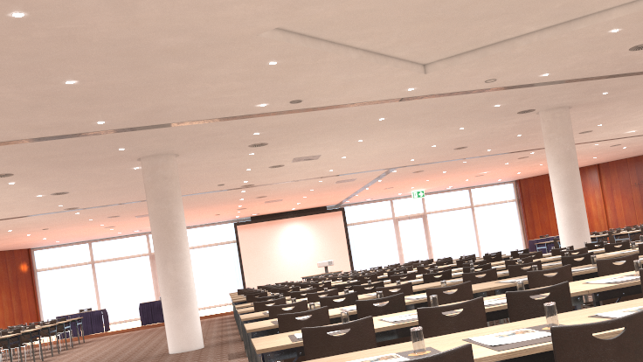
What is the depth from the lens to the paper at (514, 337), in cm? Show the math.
Edges: (473, 342), (549, 331)
Physical size across the view ~ 34.6 cm
Size in pixels = sqrt((549 - 473)**2 + (342 - 331)**2) = 77 px
Focal length ~ 770 px
Distance from the camera = focal length * physical size / size in pixels = 770 * 34.6 / 77 = 346.0 cm
